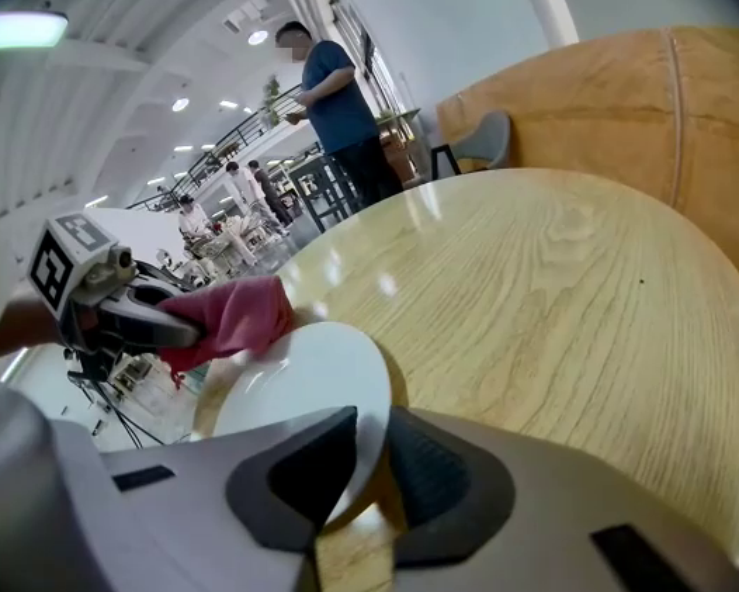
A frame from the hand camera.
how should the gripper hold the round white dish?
gently, by the rim
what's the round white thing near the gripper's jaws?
it's a white plate.
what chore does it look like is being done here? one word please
wiping
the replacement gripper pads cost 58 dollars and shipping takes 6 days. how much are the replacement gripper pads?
the replacement gripper pads cost 58 dollars.
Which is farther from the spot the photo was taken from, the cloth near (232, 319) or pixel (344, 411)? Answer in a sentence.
The farther one is the cloth near (232, 319).
